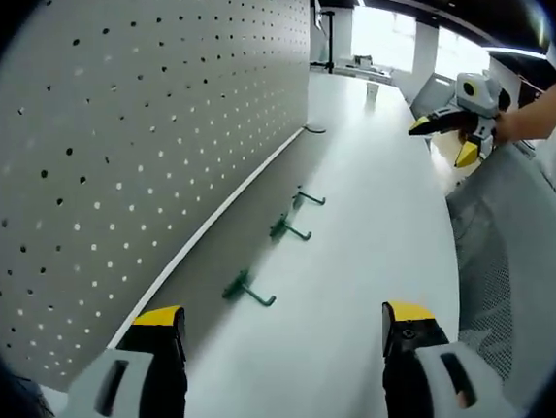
Tell me how much more distant the white table seen at (357,266) is than the white pegboard seen at (115,150). Spell it out. ten centimetres
checking depth order, the point at (276,358) or the point at (363,295) nearer the camera? the point at (276,358)
What depth would a depth sensor at the camera report for the point at (328,61)? Spell it out. one hundred sixty-eight centimetres
